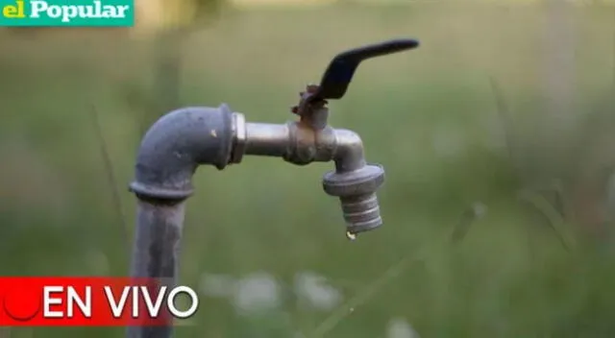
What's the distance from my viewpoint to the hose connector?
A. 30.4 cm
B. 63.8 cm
B
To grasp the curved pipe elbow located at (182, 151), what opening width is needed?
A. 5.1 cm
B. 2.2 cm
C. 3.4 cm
C
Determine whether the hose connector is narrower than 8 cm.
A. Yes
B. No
A
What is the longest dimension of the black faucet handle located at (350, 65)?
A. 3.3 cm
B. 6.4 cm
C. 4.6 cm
B
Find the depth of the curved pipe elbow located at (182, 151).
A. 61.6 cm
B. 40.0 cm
A
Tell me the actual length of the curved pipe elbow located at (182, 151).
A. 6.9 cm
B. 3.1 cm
A
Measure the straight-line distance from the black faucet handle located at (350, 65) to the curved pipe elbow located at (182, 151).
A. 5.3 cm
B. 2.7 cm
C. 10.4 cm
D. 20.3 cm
C
